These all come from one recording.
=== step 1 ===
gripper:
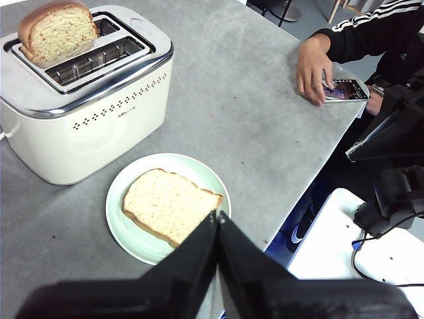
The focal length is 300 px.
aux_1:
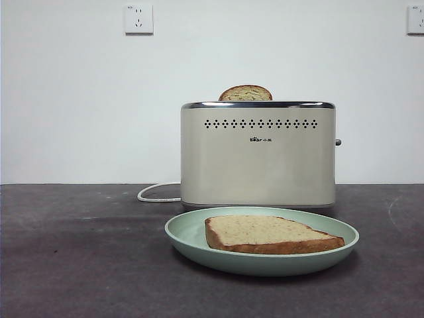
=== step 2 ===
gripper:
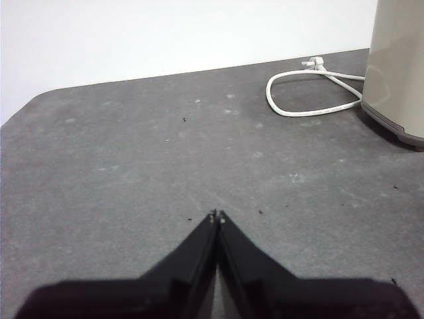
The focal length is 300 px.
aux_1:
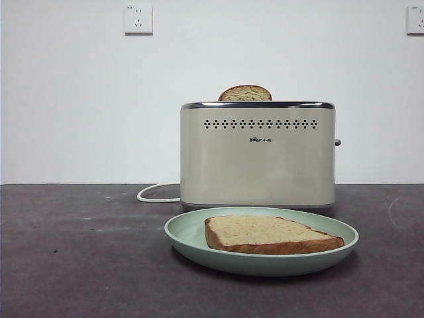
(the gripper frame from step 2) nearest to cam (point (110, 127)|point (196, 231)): Point (196, 231)
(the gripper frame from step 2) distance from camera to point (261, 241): 10.9 inches
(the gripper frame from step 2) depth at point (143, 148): 17.5 inches
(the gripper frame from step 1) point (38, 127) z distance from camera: 14.1 inches
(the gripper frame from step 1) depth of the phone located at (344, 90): 32.7 inches
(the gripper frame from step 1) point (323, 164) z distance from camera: 25.9 inches
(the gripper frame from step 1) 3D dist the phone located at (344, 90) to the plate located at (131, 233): 26.7 inches
